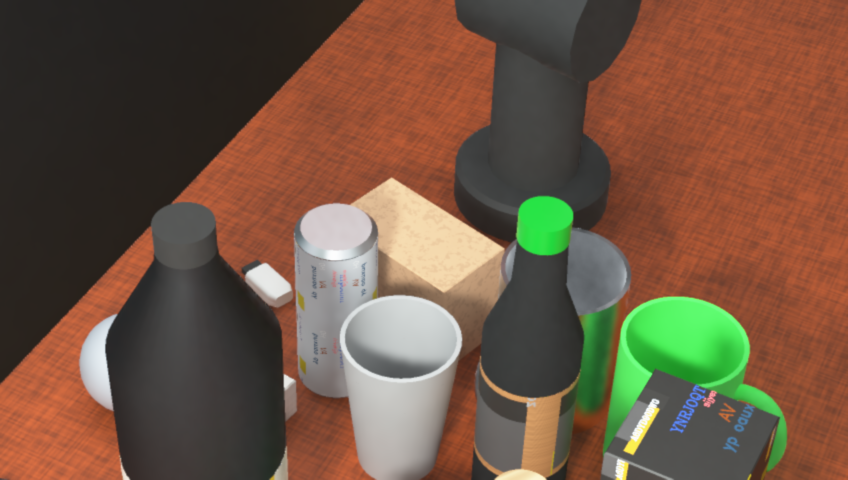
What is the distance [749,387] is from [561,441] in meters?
0.12

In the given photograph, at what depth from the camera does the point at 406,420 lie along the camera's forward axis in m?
1.01

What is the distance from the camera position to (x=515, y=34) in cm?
113.1

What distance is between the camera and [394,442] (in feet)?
3.37

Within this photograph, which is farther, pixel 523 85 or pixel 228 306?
pixel 523 85

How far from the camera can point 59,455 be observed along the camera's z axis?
1070 mm

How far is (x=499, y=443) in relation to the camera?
998 mm

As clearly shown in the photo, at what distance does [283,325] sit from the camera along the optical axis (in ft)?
3.82

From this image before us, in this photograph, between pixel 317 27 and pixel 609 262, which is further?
pixel 317 27

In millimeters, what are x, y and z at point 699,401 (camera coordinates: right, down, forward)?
(142, 84, 856)

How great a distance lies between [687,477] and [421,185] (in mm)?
509

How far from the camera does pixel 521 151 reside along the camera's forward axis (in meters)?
1.21

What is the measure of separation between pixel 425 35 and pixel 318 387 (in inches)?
17.07

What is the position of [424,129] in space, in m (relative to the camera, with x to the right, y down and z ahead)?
(0.000, -0.089, 1.335)

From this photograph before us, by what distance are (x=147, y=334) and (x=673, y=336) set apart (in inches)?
15.68

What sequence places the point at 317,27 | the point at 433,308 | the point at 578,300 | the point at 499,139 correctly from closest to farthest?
the point at 433,308
the point at 578,300
the point at 499,139
the point at 317,27

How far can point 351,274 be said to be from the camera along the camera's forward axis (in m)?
1.04

